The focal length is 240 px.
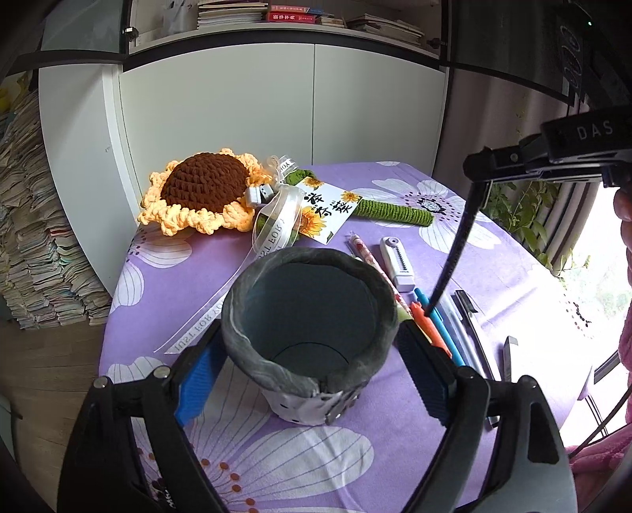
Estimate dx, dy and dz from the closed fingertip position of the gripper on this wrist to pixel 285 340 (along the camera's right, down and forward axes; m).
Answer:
(-0.019, 0.014, 0.007)

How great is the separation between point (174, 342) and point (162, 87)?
603mm

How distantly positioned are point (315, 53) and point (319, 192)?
493 mm

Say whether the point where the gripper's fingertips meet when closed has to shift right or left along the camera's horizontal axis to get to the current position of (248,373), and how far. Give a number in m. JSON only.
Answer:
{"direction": "left", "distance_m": 0.023}

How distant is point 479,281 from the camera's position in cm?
24.6

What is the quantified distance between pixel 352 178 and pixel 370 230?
182 mm

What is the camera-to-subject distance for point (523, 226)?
53.1cm

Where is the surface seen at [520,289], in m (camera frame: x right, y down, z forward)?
(0.268, 0.042, 0.233)

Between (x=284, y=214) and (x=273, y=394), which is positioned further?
(x=284, y=214)

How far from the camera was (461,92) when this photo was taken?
65.5cm

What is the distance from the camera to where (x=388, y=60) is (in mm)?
548

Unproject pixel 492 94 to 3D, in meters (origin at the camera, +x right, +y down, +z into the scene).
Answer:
(0.618, -0.575, 0.534)

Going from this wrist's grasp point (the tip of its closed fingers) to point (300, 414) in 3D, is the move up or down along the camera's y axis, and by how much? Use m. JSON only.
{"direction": "down", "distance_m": 0.039}

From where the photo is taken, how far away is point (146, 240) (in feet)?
0.932

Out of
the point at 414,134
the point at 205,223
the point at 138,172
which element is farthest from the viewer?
the point at 414,134

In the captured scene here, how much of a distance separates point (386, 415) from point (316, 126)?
70.2 centimetres

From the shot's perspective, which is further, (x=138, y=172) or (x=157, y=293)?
(x=138, y=172)

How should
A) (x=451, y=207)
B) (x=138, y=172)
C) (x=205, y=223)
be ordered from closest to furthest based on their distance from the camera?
(x=205, y=223), (x=451, y=207), (x=138, y=172)

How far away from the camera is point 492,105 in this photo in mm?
558

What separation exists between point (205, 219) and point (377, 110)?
26.44 inches

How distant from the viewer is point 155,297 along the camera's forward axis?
21.4 cm

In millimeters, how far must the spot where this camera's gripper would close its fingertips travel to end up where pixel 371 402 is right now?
83

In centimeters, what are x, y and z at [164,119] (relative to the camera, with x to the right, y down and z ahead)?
(-39.3, -35.4, 45.4)

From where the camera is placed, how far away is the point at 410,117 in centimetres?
70.8

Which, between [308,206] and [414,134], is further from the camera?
[414,134]

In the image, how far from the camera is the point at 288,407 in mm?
87

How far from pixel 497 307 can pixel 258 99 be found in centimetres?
66.9
